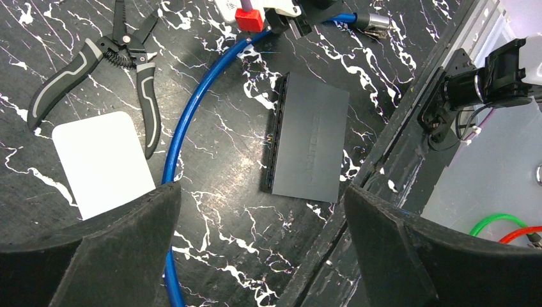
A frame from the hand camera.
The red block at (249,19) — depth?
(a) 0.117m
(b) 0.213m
(b)
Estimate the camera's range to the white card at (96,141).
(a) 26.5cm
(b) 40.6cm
(a)
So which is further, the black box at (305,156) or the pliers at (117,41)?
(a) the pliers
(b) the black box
(b)
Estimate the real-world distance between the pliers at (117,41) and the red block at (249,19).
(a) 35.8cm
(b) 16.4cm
(b)
